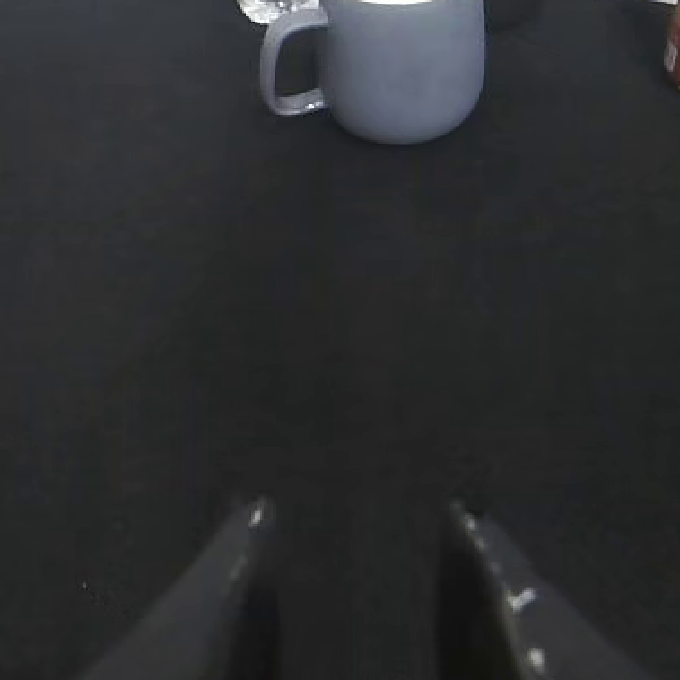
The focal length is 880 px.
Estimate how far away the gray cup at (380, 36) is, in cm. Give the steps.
Physical size ~ 11.0 cm
Endpoints: (266, 36), (483, 36)
Apparent size = 483 - 266 = 217 px
Distance = focal length * physical size / apparent size = 880 * 11.0 / 217 = 44.6 cm
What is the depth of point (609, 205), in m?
0.43
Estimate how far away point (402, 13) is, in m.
0.42
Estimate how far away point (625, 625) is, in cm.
28.9
